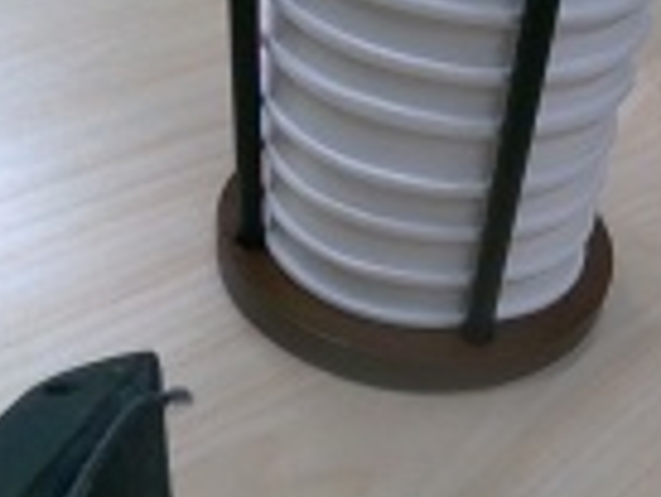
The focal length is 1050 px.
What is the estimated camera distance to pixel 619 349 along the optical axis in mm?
266

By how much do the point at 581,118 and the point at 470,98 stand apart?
26 mm

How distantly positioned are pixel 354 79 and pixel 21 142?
0.141 m

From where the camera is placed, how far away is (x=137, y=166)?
1.034 ft

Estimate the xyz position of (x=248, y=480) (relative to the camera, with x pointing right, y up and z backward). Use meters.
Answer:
(-0.017, -0.050, -0.226)

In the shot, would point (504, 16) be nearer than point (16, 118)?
Yes

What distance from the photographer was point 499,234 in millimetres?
226

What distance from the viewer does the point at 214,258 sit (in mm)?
285

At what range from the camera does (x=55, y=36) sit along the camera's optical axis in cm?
37.2

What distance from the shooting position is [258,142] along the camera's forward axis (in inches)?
9.83

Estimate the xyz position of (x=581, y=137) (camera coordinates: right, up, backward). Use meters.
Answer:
(0.055, 0.024, -0.225)

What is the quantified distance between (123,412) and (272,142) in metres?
0.161

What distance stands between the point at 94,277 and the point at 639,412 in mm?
142

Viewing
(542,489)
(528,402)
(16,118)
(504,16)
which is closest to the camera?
(504,16)

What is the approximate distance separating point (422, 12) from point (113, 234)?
0.407 ft

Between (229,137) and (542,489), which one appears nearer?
(542,489)

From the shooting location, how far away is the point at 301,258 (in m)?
0.253

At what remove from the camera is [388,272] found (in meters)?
0.239

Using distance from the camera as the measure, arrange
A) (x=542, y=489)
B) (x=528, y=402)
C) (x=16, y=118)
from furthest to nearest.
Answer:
(x=16, y=118) > (x=528, y=402) > (x=542, y=489)

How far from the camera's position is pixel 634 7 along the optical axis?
0.210 metres

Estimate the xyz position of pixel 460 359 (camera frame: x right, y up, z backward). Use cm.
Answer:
(3.1, -2.6, -24.3)

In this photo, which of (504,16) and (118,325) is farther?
(118,325)
